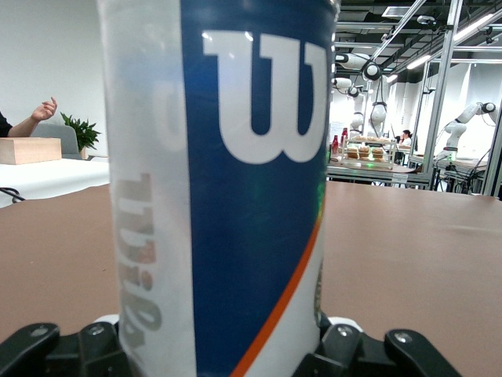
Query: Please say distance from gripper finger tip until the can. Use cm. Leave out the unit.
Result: 11.2
